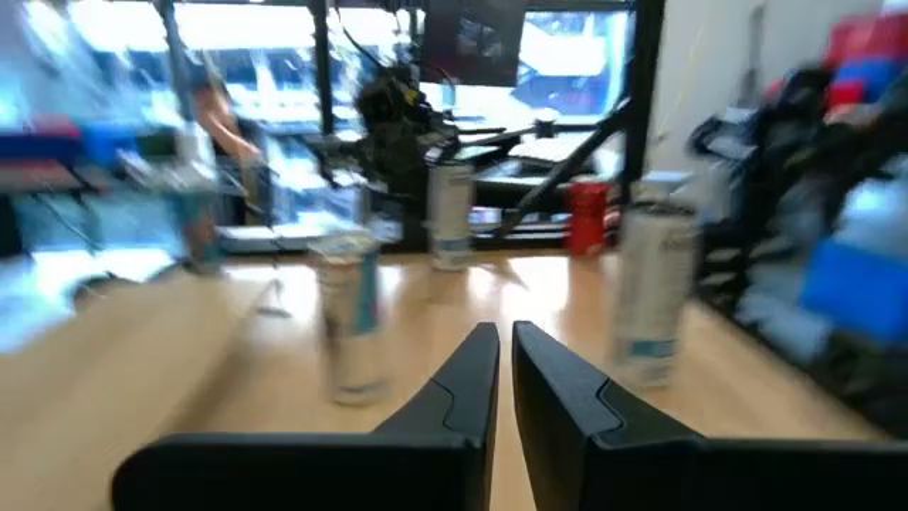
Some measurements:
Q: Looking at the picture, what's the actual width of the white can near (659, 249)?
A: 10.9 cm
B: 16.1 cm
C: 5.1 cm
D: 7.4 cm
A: C: 5.1 cm
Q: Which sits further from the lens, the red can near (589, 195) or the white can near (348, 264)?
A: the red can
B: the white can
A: A: the red can
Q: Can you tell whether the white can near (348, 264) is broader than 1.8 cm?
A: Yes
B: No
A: A: Yes
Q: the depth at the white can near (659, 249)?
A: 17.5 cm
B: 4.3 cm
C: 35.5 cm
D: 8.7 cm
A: C: 35.5 cm
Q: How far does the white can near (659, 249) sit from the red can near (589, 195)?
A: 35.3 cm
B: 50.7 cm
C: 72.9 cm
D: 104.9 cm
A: A: 35.3 cm
